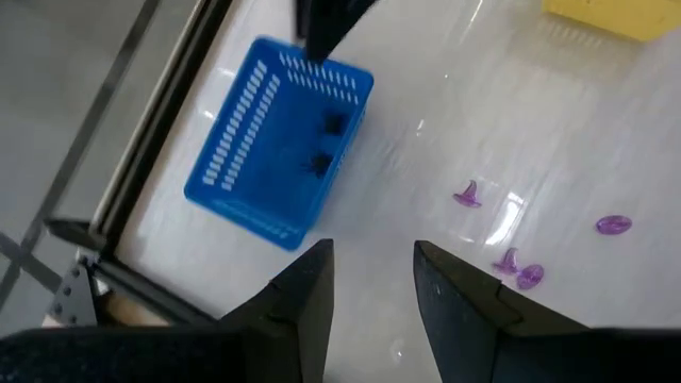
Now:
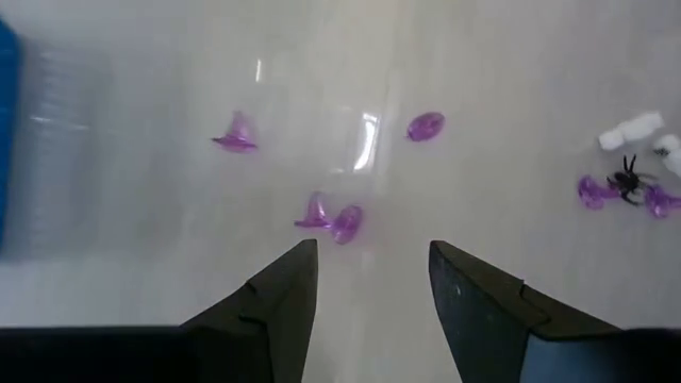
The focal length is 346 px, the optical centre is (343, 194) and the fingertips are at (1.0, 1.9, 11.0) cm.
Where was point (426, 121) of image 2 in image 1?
[615, 221]
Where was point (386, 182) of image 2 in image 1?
[568, 256]
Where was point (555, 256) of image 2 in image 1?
out of view
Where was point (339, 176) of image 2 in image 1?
[532, 242]
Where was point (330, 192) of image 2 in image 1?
[522, 251]
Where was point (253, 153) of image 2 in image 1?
[476, 209]
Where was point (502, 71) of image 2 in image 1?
out of view
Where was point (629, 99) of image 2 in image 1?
out of view
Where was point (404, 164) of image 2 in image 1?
[588, 247]
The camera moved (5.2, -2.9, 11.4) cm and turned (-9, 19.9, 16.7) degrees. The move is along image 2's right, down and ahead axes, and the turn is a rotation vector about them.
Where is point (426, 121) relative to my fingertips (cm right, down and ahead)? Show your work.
Same point in image 1: (615, 221)
Lens distortion: small, but there's too little parallax to triangulate reliably
Depth by eye ≈ 21.0 cm
Right of the camera = (x − centre x) × depth ÷ focal length = (426 − 343) × 21.0 ÷ 346 = 5.0 cm
Down from the camera = (y − centre y) × depth ÷ focal length = (121 − 194) × 21.0 ÷ 346 = -4.4 cm
Offset = (right, down, depth) − fingertips = (5.0, -4.4, 21.0) − (1.0, 1.9, 11.0) = (4.0, -6.3, 10.0) cm
Between the fingers? no
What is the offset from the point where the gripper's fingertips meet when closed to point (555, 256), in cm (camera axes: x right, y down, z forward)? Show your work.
Same point in image 1: out of view, so can't triangulate
Depth by eye ≈ 22.6 cm
Right of the camera ≈ 14.0 cm
Down from the camera ≈ 4.1 cm
Offset = (right, down, depth) − fingertips = (14.0, 4.1, 22.6) − (1.0, 1.9, 11.0) = (13.0, 2.2, 11.6) cm
Between the fingers? no
